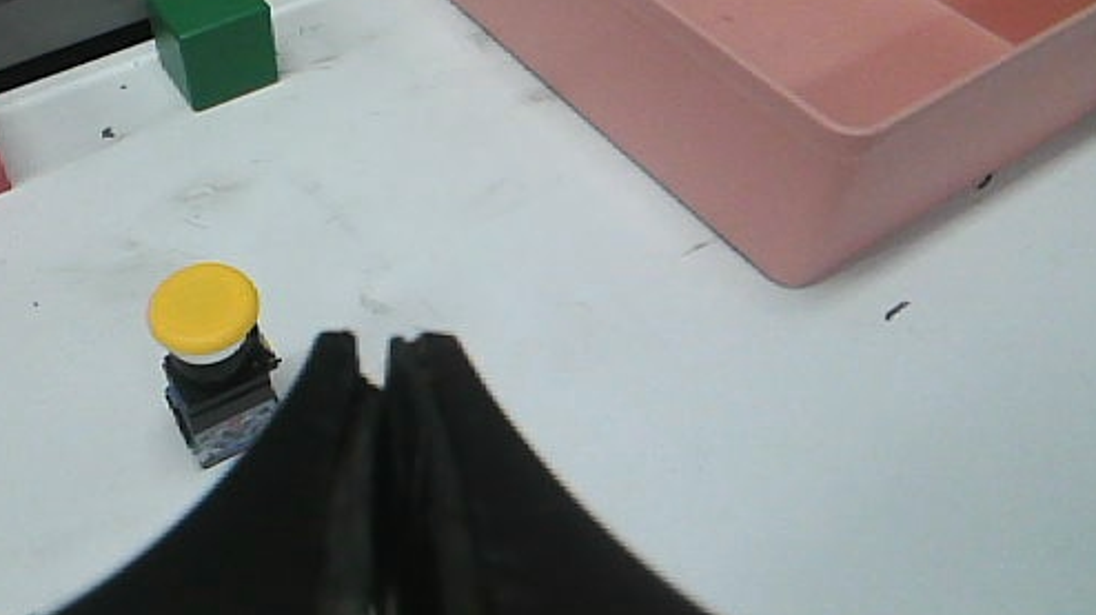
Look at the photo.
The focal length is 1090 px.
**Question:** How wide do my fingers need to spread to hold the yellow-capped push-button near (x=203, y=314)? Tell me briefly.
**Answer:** Something like 3.7 centimeters.

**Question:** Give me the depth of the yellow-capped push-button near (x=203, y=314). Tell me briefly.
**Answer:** 37.0 centimeters from the camera.

